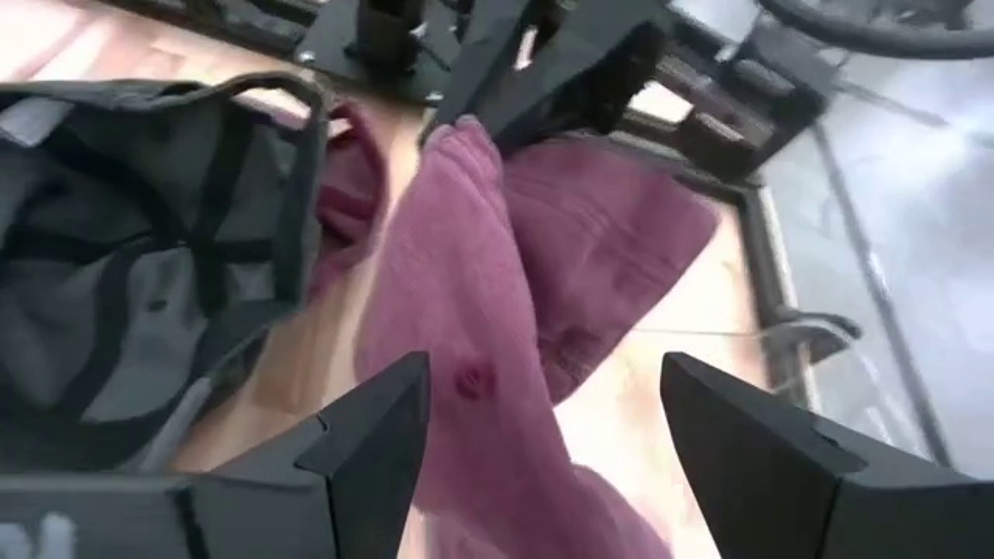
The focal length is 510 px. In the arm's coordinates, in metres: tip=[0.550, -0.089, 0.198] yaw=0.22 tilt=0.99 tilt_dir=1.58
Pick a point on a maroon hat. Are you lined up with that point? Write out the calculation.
Maroon hat: at (513, 295)
Going straight down, the gripper lands at: (547, 367)
Error right in the picture: about -0.009 m
Error up in the picture: about 0.014 m
Picture right, in the arm's axes = (cos(yaw), sin(yaw)) = (cos(0.22), sin(0.22)) = (0.976, 0.218)
Picture up, in the arm's axes = (-sin(yaw), cos(yaw)) = (-0.218, 0.976)
Move = error right * picture right + error up * picture up = -0.009 * (0.976, 0.218) + 0.014 * (-0.218, 0.976) = (-0.012, 0.012) m
New position = tip + move = (0.550, -0.089) + (-0.012, 0.012) = (0.538, -0.077) m
Length of the move = sqrt((-0.012)^2 + 0.012^2) = 0.017 m
Lined up (within 0.02 m)? 0.017 < 0.02, so yes
